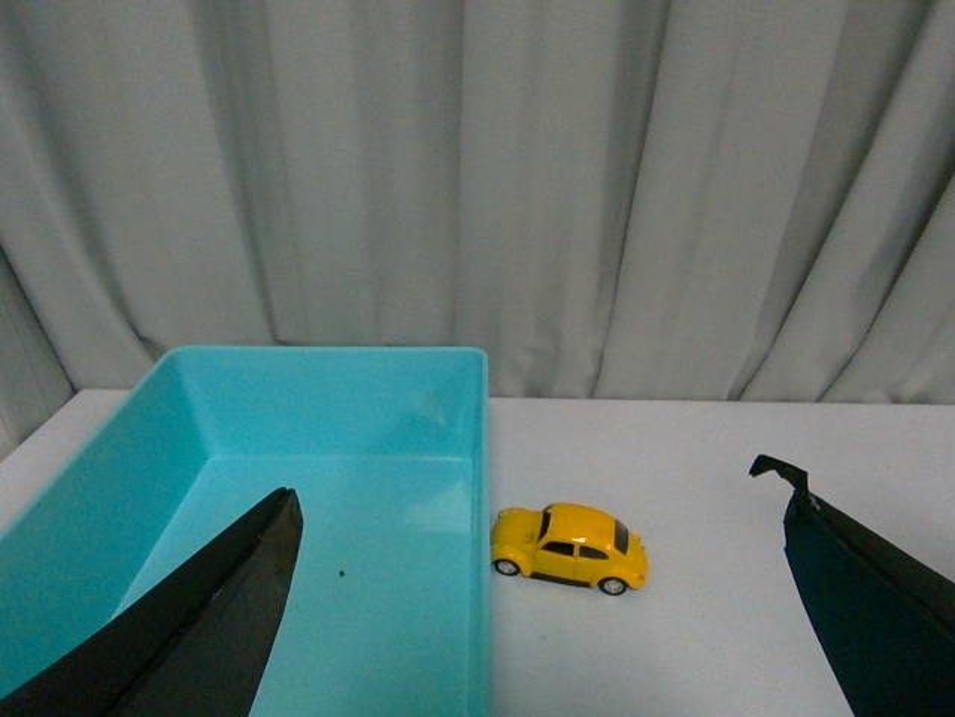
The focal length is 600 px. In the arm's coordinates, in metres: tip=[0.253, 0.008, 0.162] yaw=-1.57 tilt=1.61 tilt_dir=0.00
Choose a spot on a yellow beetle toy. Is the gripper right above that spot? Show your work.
Yellow beetle toy: pixel (570, 548)
Going straight down, the gripper lands: below the image
Error right in the image ~ 0.057 m
Error up in the image ~ 0.202 m
Image right, in the arm's axes = (cos(yaw), sin(yaw)) = (cos(-1.57), sin(-1.57)) = (0.001, -1.000)
Image up, in the arm's axes = (-sin(yaw), cos(yaw)) = (1.000, 0.001)
Move = error right * image right + error up * image up = 0.057 * (0.001, -1.000) + 0.202 * (1.000, 0.001) = (0.202, -0.057) m
New position = tip + move = (0.253, 0.008) + (0.202, -0.057) = (0.455, -0.049) m
Distance to move = sqrt(0.202**2 + (-0.057)**2) = 0.210 m
Lined up (within 0.02 m)? 0.210 >= 0.02, so no
